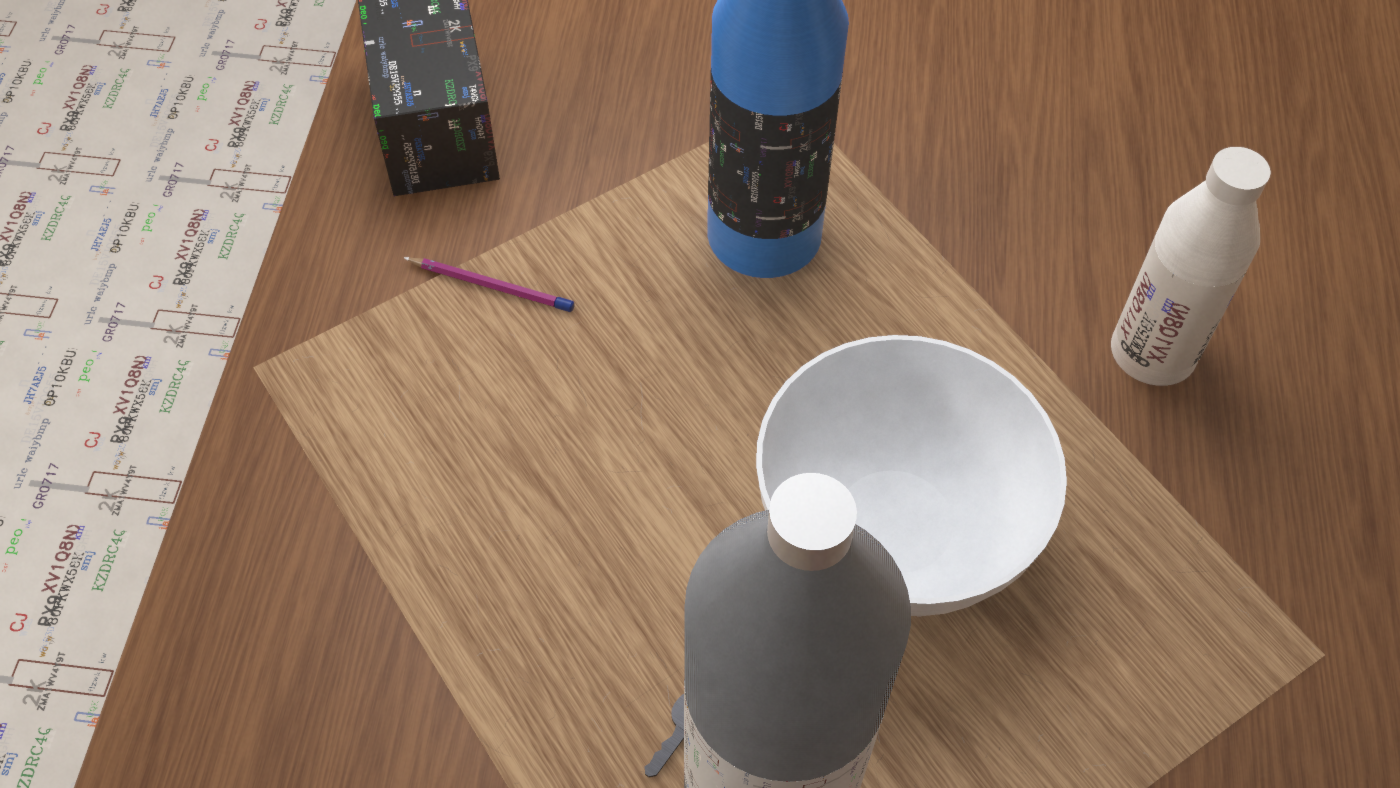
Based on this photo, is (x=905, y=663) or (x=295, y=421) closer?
(x=905, y=663)

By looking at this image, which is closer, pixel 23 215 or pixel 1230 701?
pixel 1230 701

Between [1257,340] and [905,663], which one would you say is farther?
[1257,340]

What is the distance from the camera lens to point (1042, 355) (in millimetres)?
913

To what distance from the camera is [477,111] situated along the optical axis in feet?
3.048

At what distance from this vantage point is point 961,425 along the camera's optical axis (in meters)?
0.853

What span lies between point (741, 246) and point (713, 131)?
0.087 meters

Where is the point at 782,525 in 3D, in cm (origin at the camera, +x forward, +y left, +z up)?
(49.6, -2.8, -4.5)

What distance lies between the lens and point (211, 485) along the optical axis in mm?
857

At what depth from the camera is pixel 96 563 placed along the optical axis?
4.899ft

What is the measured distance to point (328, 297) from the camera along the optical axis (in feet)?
3.058

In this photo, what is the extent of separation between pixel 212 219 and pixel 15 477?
38.3 centimetres

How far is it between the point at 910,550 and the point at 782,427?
102 mm

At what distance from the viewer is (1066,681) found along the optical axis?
79.5 cm

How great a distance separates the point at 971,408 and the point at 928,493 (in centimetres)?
5.6

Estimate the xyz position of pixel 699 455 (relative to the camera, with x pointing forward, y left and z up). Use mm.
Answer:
(871, 0, -37)

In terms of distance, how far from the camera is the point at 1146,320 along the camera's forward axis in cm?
86.3
